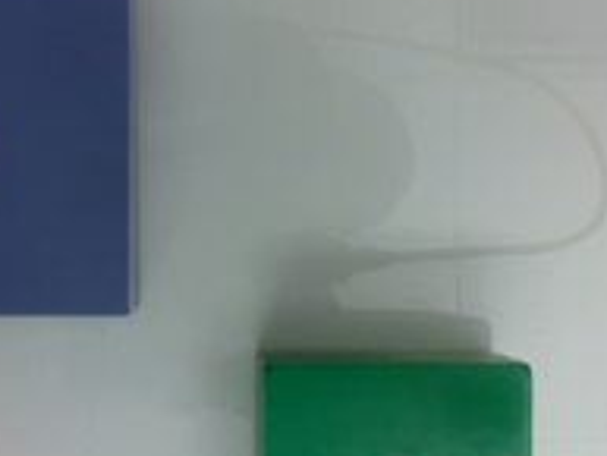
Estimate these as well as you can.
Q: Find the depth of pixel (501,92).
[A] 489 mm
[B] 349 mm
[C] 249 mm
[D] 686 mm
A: C
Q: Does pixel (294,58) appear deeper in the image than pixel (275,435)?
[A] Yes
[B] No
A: A
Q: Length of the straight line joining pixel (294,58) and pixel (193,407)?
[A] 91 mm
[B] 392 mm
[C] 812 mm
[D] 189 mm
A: A
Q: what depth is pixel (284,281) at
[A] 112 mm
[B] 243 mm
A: B
